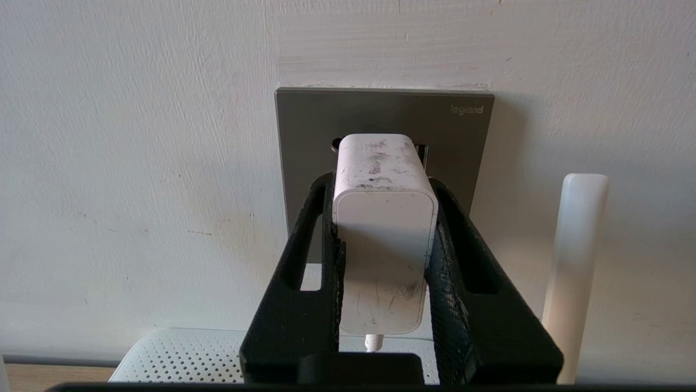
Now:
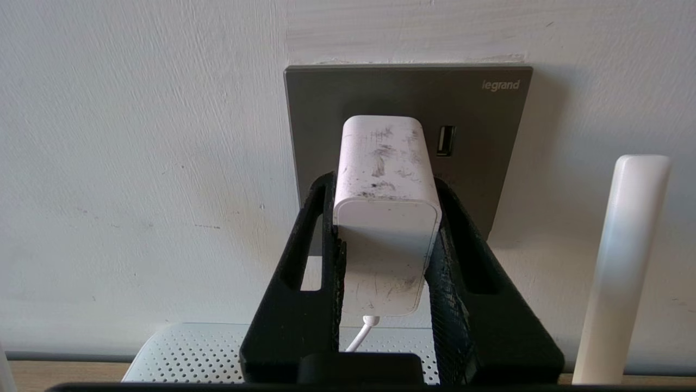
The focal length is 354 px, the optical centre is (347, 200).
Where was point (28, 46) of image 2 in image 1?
[47, 63]
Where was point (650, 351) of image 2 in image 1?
[617, 365]
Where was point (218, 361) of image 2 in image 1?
[203, 365]
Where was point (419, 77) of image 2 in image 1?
[395, 100]
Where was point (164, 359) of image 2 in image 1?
[151, 361]
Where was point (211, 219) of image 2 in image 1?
[203, 225]
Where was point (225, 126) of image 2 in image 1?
[221, 139]
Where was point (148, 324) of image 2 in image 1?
[137, 329]
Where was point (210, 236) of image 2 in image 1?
[202, 242]
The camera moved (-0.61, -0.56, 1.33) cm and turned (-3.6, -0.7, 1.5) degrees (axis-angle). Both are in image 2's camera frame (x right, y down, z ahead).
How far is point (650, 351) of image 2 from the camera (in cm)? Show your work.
Match in image 1: (617, 365)
Lens distortion: small
Corrected for the turn = (617, 365) rotated by (3.6, 0.7, -1.5) degrees = (621, 333)
Disparity in x = 621 - 650 = -29 px
Pixels from centre = 621 - 347 = 274 px
Depth = (focal length · move right - pixels from centre · move ahead) / disparity = (354 · (-0.61) - 274 · 1.33) / (-29) = (-215.94 - 364.42) / (-29) = -580.36 / (-29) = 20.0 cm
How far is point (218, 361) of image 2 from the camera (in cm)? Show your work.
Match in image 1: (203, 365)
Lens distortion: small
Corrected for the turn = (203, 365) rotated by (3.6, 0.7, -1.5) degrees = (216, 341)
Disparity in y = 341 - 361 = -20 px
Pixels from centre = 341 - 200 = 141 px
Depth = (focal length · move down - pixels from centre · move ahead) / disparity = (354 · (-0.56) - 141 · 1.33) / (-20) = (-198.24 - 187.53) / (-20) = -385.77 / (-20) = 19.3 cm
